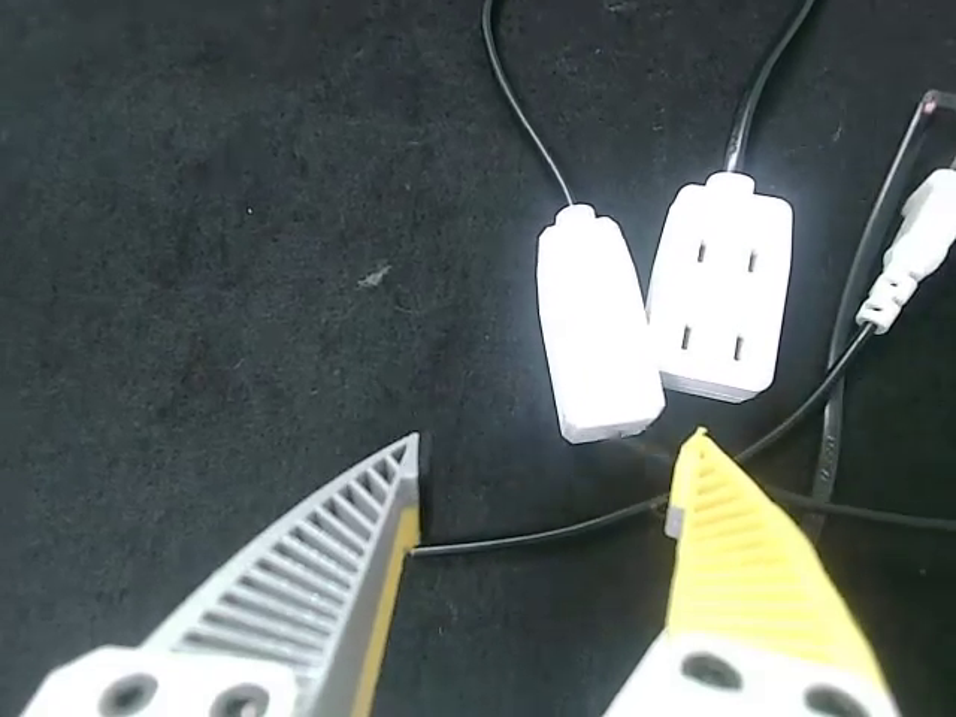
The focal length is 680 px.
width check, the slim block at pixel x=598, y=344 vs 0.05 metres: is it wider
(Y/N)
N.

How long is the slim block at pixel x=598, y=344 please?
0.057 metres.

